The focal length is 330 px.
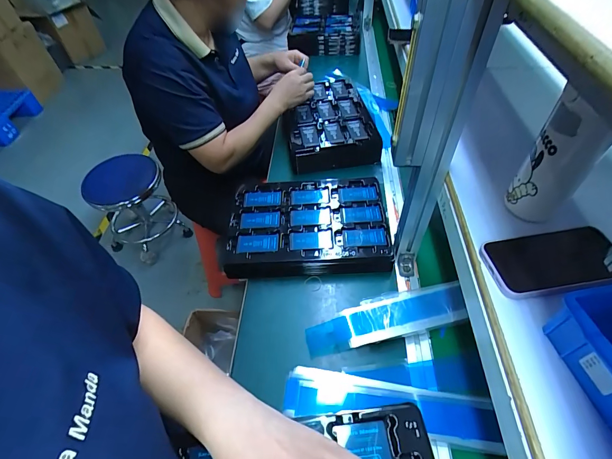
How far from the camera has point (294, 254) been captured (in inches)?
25.13

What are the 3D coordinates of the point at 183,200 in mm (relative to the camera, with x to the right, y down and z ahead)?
(-378, -89, 1014)

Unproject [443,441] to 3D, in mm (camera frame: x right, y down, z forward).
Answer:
(197, 303, 469)

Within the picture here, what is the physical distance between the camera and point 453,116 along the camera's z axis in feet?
1.369

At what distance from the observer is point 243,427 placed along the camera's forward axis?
0.252 metres

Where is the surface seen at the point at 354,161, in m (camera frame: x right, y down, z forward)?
(0.124, -0.172, 0.831)

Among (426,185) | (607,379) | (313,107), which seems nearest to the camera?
(607,379)

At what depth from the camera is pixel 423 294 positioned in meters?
0.581

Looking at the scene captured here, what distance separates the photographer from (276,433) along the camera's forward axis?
24.7cm

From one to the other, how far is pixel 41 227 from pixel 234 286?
4.060 feet

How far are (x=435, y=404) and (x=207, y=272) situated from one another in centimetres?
108.8

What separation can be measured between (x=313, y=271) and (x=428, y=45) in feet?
1.385

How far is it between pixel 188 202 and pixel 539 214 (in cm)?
89.1

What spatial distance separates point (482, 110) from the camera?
1.386 ft

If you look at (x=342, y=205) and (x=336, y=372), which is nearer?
(x=336, y=372)

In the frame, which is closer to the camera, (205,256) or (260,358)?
(260,358)

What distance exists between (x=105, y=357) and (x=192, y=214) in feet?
2.836

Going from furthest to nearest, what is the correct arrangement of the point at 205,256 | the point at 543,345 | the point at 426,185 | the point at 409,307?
1. the point at 205,256
2. the point at 409,307
3. the point at 426,185
4. the point at 543,345

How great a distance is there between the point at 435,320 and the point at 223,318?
2.201ft

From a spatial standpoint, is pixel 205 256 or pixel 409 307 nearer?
pixel 409 307

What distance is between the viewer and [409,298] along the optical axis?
1.901 ft

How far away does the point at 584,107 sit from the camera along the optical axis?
305 mm

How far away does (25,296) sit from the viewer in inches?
7.48
